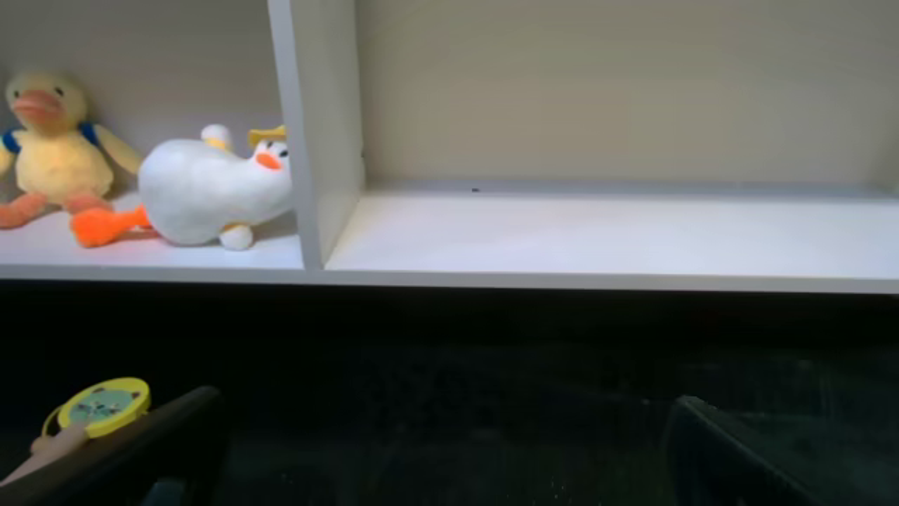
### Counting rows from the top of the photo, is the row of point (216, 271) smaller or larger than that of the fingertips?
The row number is smaller for point (216, 271).

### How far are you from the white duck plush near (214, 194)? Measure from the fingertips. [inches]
10.3 inches, roughly.

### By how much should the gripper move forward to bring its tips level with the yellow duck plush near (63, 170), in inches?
10.6 inches along the approach axis.

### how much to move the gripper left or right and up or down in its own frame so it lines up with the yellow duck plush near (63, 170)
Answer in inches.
The gripper should go 12.1 inches to the left and 1.4 inches down.

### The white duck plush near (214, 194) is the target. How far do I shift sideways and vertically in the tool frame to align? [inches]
The in-plane displacement from the gripper axis to the white duck plush near (214, 194) amounts to 6.2 inches to the left and 1.3 inches down.

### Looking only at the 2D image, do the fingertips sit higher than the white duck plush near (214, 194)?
No.

